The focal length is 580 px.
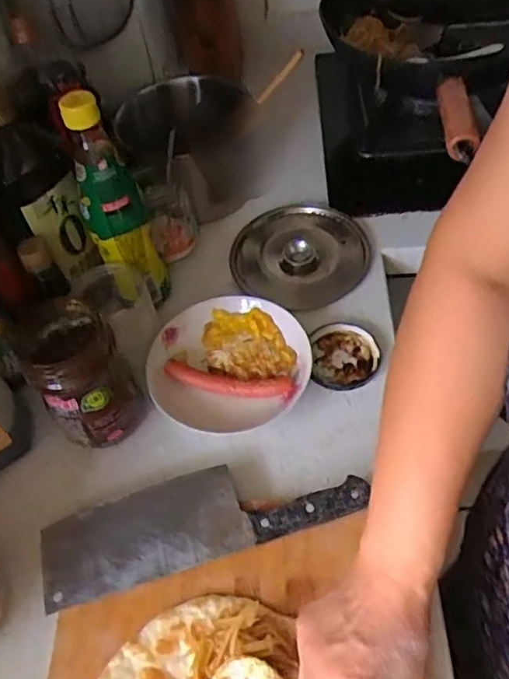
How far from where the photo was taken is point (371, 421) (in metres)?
0.597

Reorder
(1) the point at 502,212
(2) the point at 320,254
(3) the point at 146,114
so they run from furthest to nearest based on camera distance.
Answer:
1. (3) the point at 146,114
2. (2) the point at 320,254
3. (1) the point at 502,212

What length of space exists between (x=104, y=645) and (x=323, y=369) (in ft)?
1.094

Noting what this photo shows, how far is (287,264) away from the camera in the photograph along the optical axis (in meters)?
0.736

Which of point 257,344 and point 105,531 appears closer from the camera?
point 105,531

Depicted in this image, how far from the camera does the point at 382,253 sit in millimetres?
741

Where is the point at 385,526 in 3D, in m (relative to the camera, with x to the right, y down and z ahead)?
(0.087, 0.124, 0.386)

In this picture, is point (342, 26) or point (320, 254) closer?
point (320, 254)

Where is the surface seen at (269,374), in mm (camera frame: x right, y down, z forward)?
(16, 37, 619)

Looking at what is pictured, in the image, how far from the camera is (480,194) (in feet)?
1.014

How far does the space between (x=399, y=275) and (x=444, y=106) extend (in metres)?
0.232

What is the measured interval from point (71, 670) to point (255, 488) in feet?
0.694

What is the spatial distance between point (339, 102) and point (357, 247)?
1.232 ft

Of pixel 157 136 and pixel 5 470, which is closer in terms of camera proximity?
pixel 5 470

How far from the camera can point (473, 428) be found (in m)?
0.358

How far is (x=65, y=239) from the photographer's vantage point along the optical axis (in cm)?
62.5

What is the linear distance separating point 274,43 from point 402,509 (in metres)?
1.087

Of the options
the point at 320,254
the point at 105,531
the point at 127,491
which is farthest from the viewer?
the point at 320,254

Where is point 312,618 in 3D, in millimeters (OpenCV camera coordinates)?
(38, 186, 386)

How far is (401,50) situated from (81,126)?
0.547 metres

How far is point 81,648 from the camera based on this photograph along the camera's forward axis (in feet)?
1.534

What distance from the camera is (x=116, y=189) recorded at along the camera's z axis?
57.1 centimetres

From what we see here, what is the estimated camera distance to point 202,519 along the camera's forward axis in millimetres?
514
